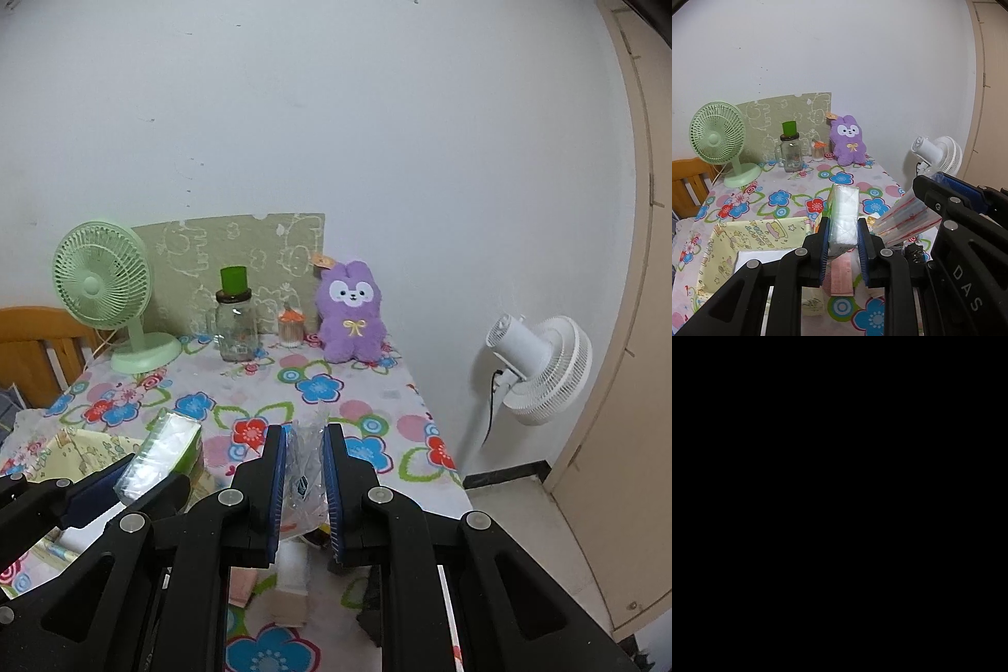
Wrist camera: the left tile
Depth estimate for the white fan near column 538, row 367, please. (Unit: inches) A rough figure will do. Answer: 25
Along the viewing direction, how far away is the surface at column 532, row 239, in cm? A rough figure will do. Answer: 72
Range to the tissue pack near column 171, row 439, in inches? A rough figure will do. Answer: 5
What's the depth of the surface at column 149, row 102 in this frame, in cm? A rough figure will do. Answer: 48
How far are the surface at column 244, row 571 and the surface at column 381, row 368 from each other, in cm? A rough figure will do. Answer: 46
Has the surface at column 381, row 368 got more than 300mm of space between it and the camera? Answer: Yes.
